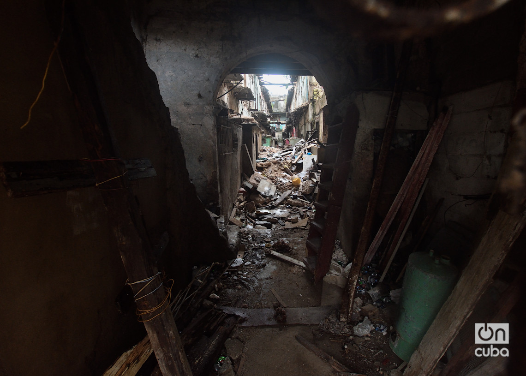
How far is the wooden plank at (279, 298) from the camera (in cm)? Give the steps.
Edges: (271, 288), (285, 307)
Physical size ≈ 38.8 cm
Size in the image = √((285 − 271)² + (307 − 288)²) = 24 px
Focal length ≈ 210 px
Distance from the camera = focal length × physical size / size in the image = 210 × 38.8 / 24 = 339.5 cm
